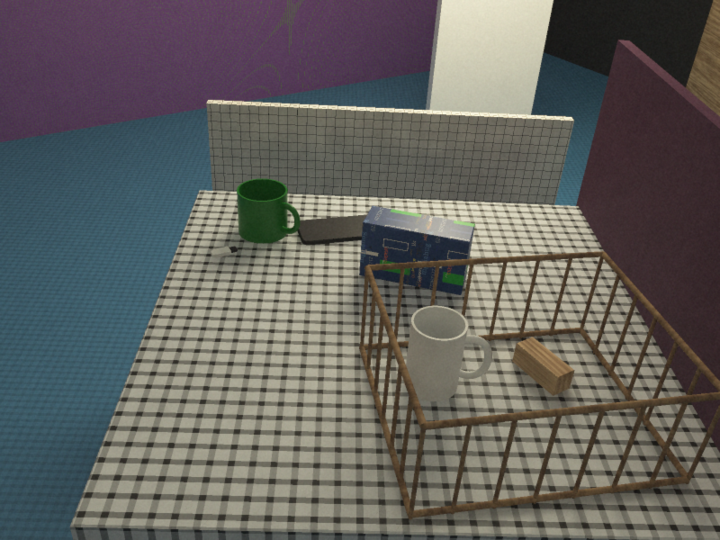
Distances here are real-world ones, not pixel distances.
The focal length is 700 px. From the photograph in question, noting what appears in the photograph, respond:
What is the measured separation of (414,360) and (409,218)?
292 mm

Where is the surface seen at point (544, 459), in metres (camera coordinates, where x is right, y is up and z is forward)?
(0.195, -0.199, 0.742)

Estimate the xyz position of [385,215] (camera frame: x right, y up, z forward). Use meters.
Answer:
(0.040, 0.086, 1.106)

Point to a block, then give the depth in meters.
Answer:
(543, 365), 0.927 meters

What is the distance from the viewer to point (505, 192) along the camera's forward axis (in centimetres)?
157.6

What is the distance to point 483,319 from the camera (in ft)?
3.47

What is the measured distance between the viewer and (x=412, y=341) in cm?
87.9

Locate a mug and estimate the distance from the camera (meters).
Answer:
[265,214], 1.174 meters

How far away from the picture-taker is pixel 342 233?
4.037 feet

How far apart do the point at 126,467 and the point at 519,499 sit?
0.44 m

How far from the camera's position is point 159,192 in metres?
2.67

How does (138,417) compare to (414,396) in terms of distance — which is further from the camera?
(138,417)

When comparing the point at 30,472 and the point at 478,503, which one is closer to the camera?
the point at 478,503

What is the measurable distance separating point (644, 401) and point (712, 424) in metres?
0.10

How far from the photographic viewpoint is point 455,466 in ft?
2.68

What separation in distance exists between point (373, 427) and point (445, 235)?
0.34m

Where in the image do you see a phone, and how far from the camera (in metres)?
(331,229), 1.239 metres

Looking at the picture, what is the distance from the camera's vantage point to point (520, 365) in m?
0.97

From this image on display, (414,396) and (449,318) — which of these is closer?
(414,396)

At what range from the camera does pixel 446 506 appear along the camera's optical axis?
760mm
